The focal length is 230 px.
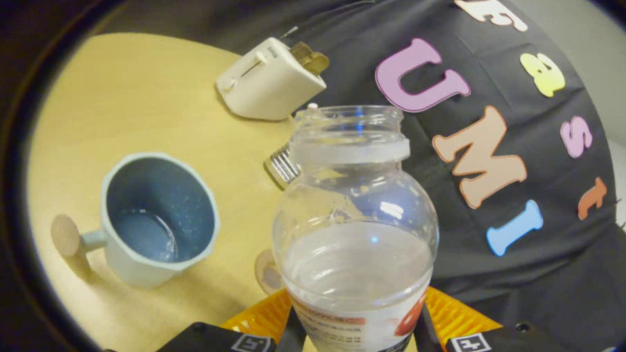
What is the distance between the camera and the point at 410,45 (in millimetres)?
689

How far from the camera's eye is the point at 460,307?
0.258 ft

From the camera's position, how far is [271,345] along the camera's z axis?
0.210 ft

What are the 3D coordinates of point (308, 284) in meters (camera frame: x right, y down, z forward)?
(-0.003, 0.044, 0.073)

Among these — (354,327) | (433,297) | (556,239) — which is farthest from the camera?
(556,239)

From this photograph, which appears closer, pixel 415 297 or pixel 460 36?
pixel 415 297

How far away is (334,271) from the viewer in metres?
0.071

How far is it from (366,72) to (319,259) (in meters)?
0.859

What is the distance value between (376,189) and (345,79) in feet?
2.746

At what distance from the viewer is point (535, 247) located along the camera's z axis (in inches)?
21.86

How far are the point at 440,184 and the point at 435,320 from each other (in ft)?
2.475

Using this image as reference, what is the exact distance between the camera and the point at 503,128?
1.988 ft

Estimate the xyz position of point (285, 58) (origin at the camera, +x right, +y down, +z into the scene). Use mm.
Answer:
(-62, -244, 361)

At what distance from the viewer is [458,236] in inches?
27.62

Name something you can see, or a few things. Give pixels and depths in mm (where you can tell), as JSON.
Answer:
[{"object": "round disc", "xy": [267, 271], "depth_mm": 251}, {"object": "cream toaster", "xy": [271, 81], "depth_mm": 381}, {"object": "pale wooden table", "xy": [145, 98]}, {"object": "blue cup", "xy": [156, 216]}, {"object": "bottle", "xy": [354, 243], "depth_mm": 71}]

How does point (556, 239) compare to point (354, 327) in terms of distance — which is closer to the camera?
point (354, 327)

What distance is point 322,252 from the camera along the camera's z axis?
0.074 meters
